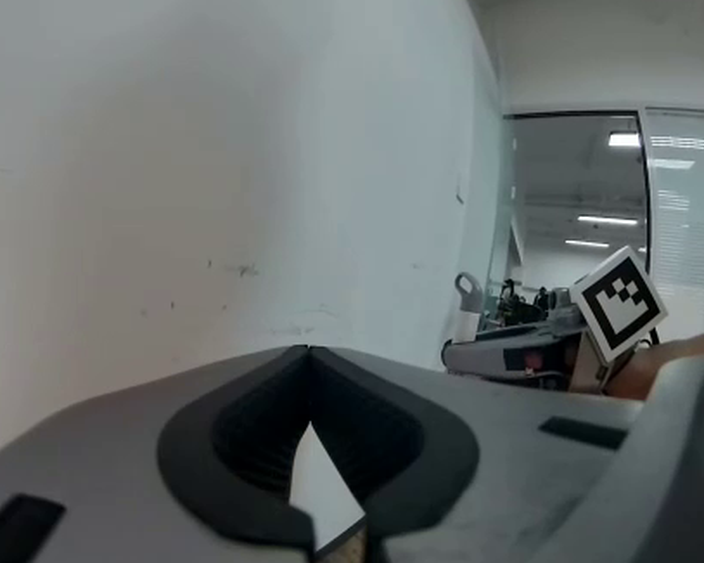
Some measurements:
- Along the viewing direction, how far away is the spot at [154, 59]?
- I'd estimate 148 mm.
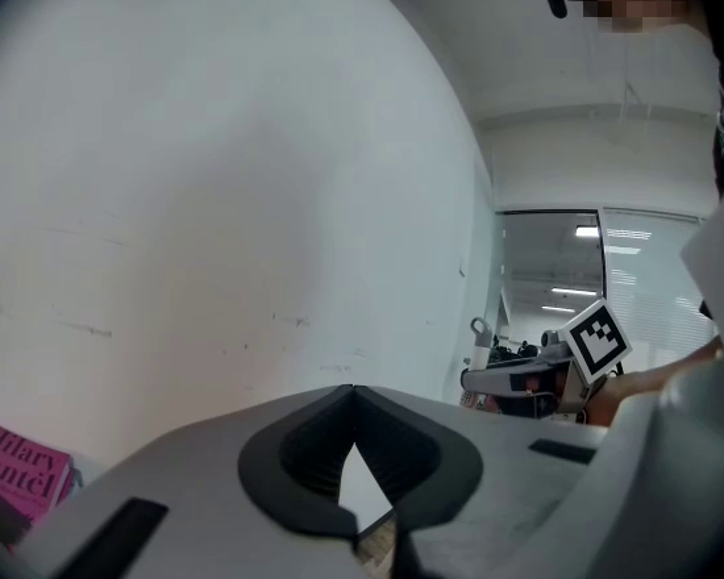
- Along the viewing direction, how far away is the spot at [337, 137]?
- I'd estimate 331 mm.
